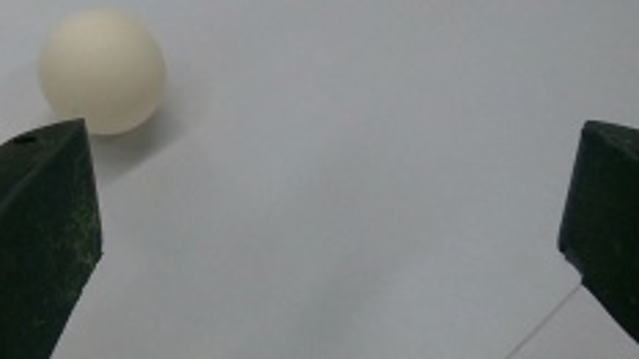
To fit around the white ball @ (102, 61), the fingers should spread 0.038 meters.
